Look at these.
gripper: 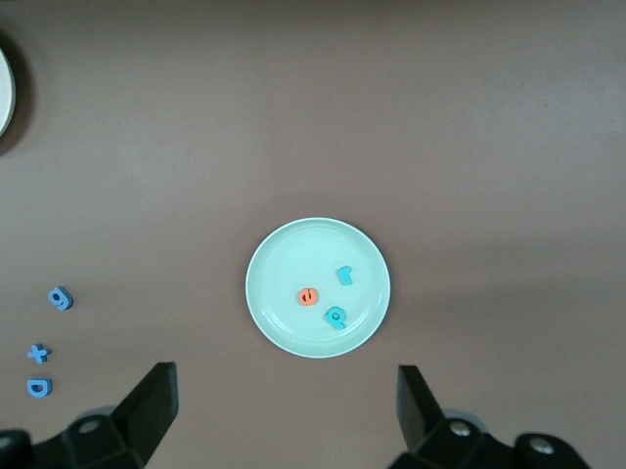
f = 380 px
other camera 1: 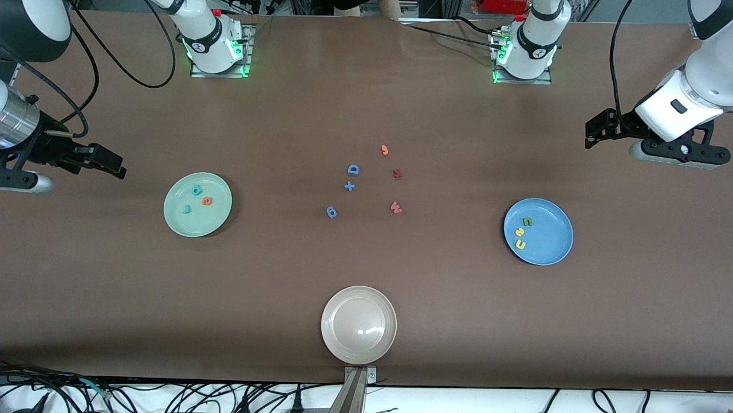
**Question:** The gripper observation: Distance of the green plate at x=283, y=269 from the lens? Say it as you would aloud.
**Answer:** fifty-four centimetres

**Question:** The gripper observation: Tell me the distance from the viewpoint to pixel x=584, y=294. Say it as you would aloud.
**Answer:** fifty-three centimetres

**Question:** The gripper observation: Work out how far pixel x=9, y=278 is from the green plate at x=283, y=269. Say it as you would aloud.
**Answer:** forty-two centimetres

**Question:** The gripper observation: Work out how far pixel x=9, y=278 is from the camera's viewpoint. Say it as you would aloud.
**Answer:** fifty-seven centimetres

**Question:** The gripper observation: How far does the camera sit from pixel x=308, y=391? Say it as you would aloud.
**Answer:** fifty-seven centimetres

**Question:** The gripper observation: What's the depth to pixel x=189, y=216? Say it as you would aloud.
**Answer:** fifty-four centimetres

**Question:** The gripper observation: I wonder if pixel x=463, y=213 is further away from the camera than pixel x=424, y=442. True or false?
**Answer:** true

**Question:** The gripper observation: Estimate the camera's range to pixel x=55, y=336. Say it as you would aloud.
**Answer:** fifty-eight centimetres

